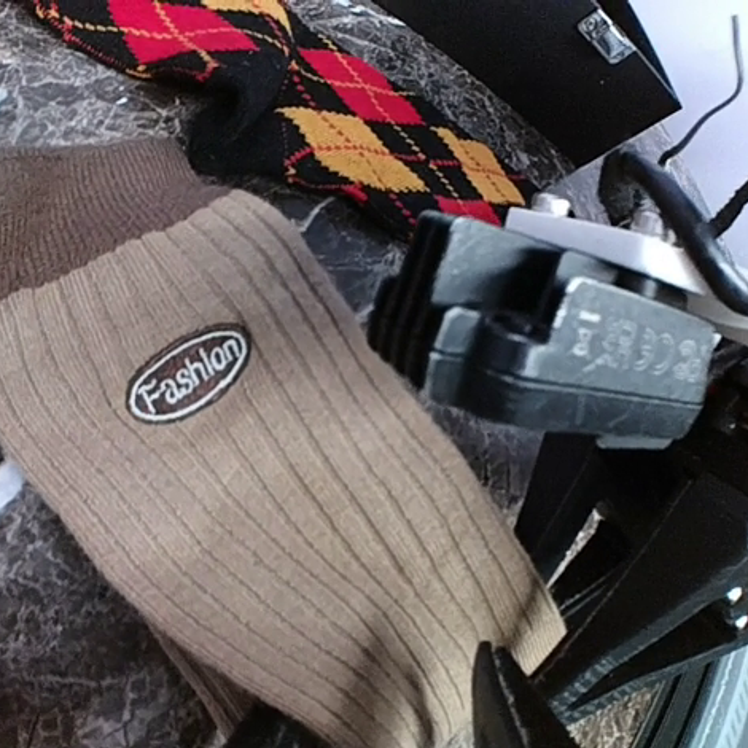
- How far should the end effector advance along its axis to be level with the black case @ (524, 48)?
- 21.8 centimetres
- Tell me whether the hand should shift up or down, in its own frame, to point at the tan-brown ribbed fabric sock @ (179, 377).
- up
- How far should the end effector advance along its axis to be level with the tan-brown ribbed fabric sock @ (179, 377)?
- 3.3 centimetres
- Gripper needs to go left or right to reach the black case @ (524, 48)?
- right
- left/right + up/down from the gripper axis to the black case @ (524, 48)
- right by 6.6 centimetres, up by 14.6 centimetres
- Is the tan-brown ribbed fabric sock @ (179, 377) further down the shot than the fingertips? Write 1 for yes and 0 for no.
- 0
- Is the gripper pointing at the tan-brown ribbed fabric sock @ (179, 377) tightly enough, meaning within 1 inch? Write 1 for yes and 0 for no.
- 0
